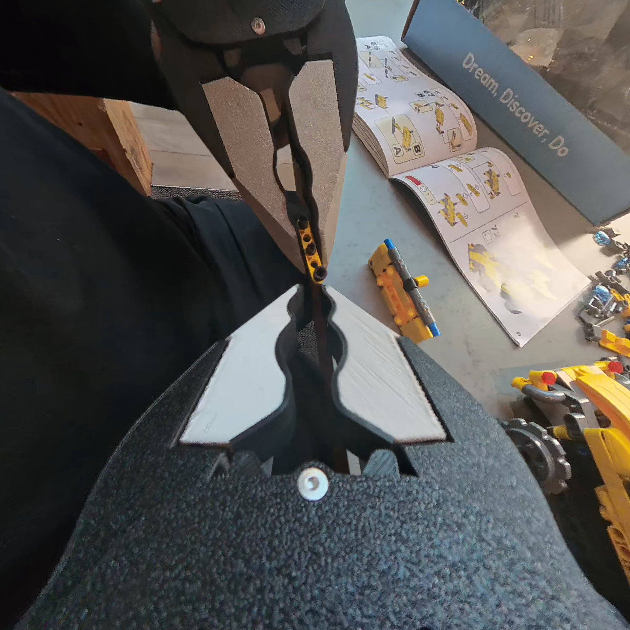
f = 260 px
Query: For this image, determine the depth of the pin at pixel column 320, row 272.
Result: 151 mm
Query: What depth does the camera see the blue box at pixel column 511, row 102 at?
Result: 283 mm
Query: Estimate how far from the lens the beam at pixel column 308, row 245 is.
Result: 155 mm
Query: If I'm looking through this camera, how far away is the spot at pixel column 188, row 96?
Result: 124 mm
